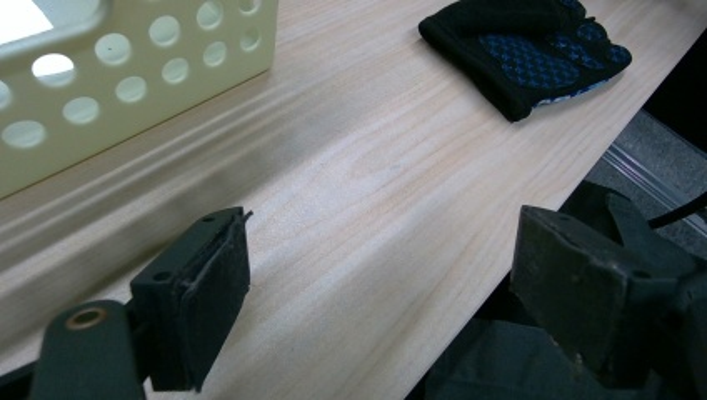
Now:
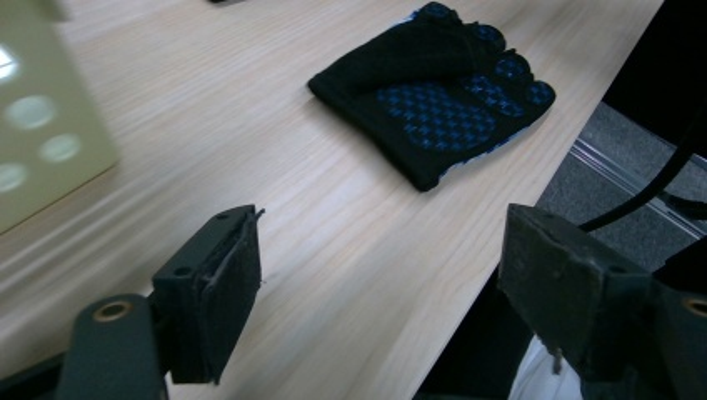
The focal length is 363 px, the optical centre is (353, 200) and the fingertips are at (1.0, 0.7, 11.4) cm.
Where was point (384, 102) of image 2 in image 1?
[484, 44]
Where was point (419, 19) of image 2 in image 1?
out of view
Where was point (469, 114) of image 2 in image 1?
[555, 63]
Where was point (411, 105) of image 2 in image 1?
[506, 50]
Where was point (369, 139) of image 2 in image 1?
[467, 76]
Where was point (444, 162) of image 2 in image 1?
[537, 95]
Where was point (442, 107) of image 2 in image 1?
[532, 55]
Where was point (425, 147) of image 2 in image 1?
[520, 83]
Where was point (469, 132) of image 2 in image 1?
[556, 76]
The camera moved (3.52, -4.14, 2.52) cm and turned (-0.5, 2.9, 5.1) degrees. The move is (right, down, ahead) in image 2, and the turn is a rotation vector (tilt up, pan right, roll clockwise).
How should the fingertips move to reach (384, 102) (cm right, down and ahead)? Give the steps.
In image 1: (484, 44)
Lens distortion: small
Without the rotation = (484, 44) rotated by (0.5, -2.9, -5.1) degrees = (450, 33)
Parallax in y = 33 - 102 = -69 px
Pixels from centre = 33 - 200 = -167 px
Depth = (focal length * move down - pixels from centre * move ahead) / parallax = (363 * (-4.14) - (-167) * 2.52) / (-69) = (-1502.82 - (-420.84)) / (-69) = -1081.98 / (-69) = 15.7 cm
Right of the camera = (x - centre x) * depth / focal length = (384 - 353) * 15.7 / 363 = 1.3 cm
Down from the camera = (y - centre y) * depth / focal length = (102 - 200) * 15.7 / 363 = -4.2 cm
Offset = (right, down, depth) - fingertips = (1.3, -4.2, 15.7) - (1.0, 0.7, 11.4) = (0.3, -4.9, 4.3) cm
Between the fingers? no
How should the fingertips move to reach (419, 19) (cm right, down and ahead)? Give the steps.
In image 1: out of view, so can't triangulate
Depth: about 19.5 cm
Right of the camera = (x - centre x) * depth / focal length = (419 - 353) * 19.5 / 363 = 3.5 cm
Down from the camera = (y - centre y) * depth / focal length = (19 - 200) * 19.5 / 363 = -9.7 cm
Offset = (right, down, depth) - fingertips = (3.5, -9.7, 19.5) - (1.0, 0.7, 11.4) = (2.5, -10.4, 8.1) cm
Between the fingers? no
